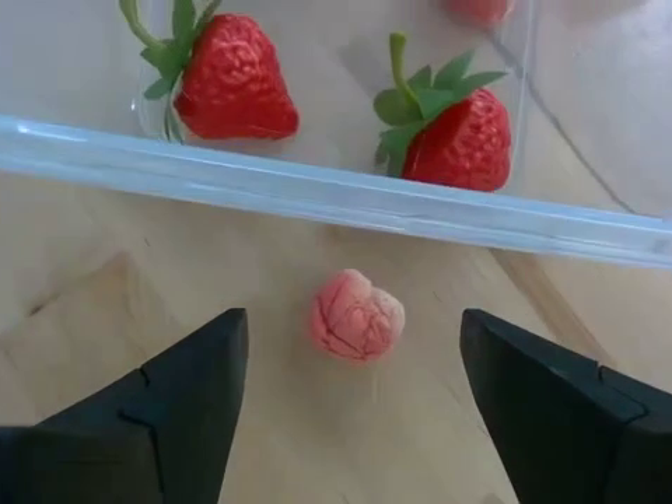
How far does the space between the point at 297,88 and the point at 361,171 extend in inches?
1.29

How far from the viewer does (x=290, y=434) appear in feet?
0.430

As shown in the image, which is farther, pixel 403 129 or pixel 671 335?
pixel 671 335

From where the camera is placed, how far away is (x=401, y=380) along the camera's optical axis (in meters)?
0.136

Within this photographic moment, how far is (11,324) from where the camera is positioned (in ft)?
0.418

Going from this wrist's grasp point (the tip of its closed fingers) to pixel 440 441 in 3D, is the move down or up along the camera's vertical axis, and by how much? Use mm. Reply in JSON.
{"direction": "down", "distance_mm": 37}

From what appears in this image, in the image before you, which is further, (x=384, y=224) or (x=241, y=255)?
(x=241, y=255)

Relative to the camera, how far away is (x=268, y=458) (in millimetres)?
130

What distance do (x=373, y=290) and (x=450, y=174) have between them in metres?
0.035

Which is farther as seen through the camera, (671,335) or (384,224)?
(671,335)

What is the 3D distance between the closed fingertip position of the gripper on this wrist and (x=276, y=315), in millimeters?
36

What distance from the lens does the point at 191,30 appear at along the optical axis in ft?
0.362

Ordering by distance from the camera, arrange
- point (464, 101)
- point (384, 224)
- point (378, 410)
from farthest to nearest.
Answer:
point (378, 410)
point (464, 101)
point (384, 224)

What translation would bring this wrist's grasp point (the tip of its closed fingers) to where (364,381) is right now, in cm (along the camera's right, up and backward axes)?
(0.0, -2.0, -2.5)

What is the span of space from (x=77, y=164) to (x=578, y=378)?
84mm

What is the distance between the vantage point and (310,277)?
5.37 inches

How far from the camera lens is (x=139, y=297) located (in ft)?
0.432

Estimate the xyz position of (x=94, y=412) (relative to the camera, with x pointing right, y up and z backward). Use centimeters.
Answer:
(-3.2, -2.1, -5.9)

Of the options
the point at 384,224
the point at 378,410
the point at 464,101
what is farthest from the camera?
the point at 378,410

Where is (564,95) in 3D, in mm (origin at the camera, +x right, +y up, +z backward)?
(74, 51, -149)

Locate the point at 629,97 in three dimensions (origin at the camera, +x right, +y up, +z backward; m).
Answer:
(0.096, 0.051, -0.151)

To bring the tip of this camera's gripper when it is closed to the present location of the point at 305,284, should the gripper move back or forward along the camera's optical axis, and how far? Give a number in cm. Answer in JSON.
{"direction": "forward", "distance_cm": 2.7}

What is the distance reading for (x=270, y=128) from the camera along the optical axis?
0.124 metres

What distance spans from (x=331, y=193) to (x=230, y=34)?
2.50 inches

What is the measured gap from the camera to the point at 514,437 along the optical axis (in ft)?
0.281

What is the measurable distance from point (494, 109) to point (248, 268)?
3.13 inches
